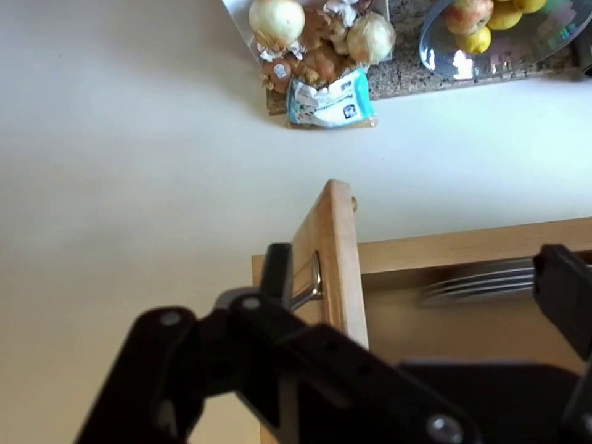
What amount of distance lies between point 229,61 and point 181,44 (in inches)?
5.15

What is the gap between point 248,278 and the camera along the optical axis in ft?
3.038

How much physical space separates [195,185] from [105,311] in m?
0.317

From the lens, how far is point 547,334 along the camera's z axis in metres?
0.720

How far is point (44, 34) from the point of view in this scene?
116.3 cm

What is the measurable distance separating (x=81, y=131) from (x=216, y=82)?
0.330 meters

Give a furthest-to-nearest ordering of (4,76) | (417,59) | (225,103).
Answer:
1. (4,76)
2. (225,103)
3. (417,59)

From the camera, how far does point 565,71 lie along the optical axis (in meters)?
0.893

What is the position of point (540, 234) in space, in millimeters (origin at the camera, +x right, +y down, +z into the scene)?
(308, 16, 546)

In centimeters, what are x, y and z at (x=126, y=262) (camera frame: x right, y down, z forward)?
(-35.4, 8.5, 98.3)

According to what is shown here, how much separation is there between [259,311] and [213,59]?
1.042 meters

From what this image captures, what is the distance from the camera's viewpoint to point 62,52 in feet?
3.742

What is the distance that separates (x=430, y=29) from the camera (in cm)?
78.1

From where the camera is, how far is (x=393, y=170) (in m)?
0.920

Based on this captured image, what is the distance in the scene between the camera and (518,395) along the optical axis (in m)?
0.084

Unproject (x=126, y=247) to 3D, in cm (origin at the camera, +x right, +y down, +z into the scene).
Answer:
(-35.7, 5.4, 99.0)

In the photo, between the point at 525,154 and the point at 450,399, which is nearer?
the point at 450,399

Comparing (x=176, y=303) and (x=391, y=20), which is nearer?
(x=391, y=20)

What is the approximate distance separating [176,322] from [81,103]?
1.135 meters

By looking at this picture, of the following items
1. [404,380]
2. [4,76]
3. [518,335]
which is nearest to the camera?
[404,380]

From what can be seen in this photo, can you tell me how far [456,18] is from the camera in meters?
0.766

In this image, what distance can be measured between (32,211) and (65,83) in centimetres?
31.4

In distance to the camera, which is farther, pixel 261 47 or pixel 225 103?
pixel 225 103
